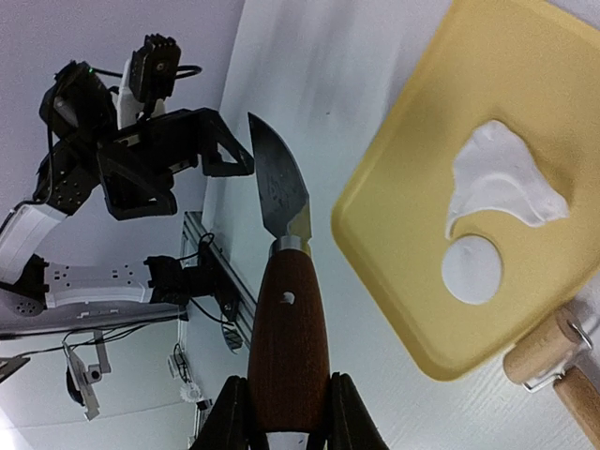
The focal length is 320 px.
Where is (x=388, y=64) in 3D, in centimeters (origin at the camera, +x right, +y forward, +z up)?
(9.7, 29.0, 16.3)

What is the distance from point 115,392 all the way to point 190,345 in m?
0.97

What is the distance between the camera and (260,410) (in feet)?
0.24

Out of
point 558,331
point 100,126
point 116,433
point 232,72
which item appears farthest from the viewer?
point 116,433

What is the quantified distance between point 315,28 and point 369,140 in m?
0.19

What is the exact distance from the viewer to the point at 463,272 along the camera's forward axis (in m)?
0.24

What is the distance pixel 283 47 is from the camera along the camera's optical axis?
438 millimetres

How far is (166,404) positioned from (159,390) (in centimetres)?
16.8

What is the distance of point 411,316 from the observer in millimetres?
286

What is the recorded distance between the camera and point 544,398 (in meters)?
0.17

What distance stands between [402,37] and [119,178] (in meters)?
0.29

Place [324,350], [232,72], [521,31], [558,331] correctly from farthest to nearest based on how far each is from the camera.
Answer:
[232,72] → [521,31] → [558,331] → [324,350]

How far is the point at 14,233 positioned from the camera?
1.023 ft

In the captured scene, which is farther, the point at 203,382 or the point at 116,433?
the point at 116,433

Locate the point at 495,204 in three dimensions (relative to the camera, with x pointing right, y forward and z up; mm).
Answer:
(155, 214, 16)

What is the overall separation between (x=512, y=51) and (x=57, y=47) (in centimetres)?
66.5

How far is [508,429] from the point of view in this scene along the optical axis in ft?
0.64

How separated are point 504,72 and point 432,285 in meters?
0.19

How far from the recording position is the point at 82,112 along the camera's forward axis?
0.852ft

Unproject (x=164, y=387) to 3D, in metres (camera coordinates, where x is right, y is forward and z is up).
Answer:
(-0.716, 1.551, -0.902)

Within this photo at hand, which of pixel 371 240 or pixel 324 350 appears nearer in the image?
pixel 324 350

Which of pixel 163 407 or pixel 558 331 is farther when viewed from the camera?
pixel 163 407

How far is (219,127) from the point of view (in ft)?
0.92
